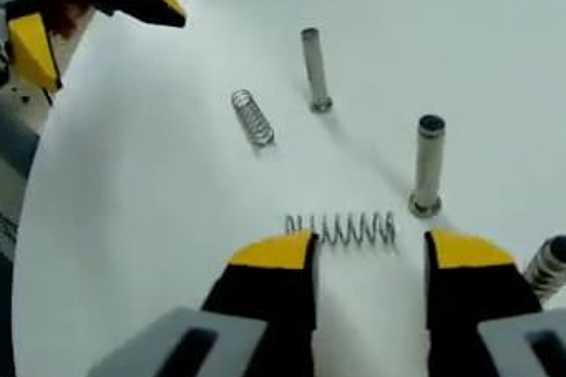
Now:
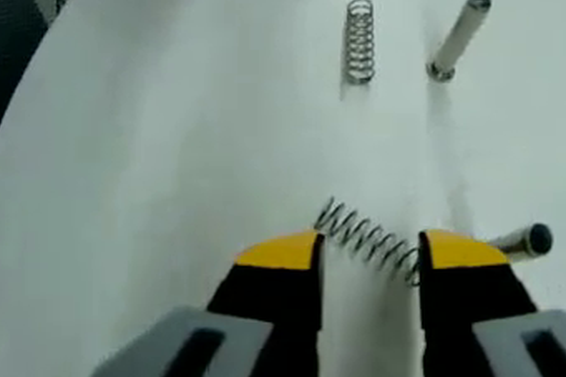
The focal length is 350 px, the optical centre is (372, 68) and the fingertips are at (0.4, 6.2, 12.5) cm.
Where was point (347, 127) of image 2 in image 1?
[273, 176]
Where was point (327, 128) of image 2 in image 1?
[259, 184]
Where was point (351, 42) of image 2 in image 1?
[247, 123]
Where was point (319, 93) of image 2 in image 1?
[242, 164]
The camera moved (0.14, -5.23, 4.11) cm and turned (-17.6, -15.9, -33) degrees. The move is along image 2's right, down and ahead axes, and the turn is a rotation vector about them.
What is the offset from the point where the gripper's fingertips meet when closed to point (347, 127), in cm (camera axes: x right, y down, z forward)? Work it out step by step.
In image 1: (273, 176)
Lens distortion: small
Without the rotation = (273, 176) rotated by (17.6, 15.9, 33) degrees = (360, 29)
Parallax in y = 29 - 127 = -98 px
Pixels from centre = 29 - 68 = -39 px
Depth = (focal length × move down - pixels from centre × move ahead) / parallax = (350 × (-5.23) - (-39) × 4.11) / (-98) = (-1830.5 - (-160.29)) / (-98) = -1670.21 / (-98) = 17.0 cm
Right of the camera = (x - centre x) × depth / focal length = (347 - 372) × 17.0 / 350 = -1.2 cm
Down from the camera = (y - centre y) × depth / focal length = (127 - 68) × 17.0 / 350 = 2.9 cm
From the fingertips = (right, down, depth) - fingertips = (-1.2, 2.9, 17.0) - (0.4, 6.2, 12.5) = (-1.6, -3.3, 4.5) cm
Between the fingers? no
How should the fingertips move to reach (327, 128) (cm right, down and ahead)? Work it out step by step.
In image 1: (259, 184)
Lens distortion: noticeable, but triangulation still works here
Without the rotation = (259, 184) rotated by (17.6, 15.9, 33) degrees = (346, 28)
Parallax in y = 28 - 128 = -100 px
Pixels from centre = 28 - 68 = -40 px
Depth = (focal length × move down - pixels from centre × move ahead) / parallax = (350 × (-5.23) - (-40) × 4.11) / (-100) = (-1830.5 - (-164.4)) / (-100) = -1666.1 / (-100) = 16.7 cm
Right of the camera = (x - centre x) × depth / focal length = (327 - 372) × 16.7 / 350 = -2.1 cm
Down from the camera = (y - centre y) × depth / focal length = (128 - 68) × 16.7 / 350 = 2.9 cm
From the fingertips = (right, down, depth) - fingertips = (-2.1, 2.9, 16.7) - (0.4, 6.2, 12.5) = (-2.5, -3.3, 4.2) cm
Between the fingers? no
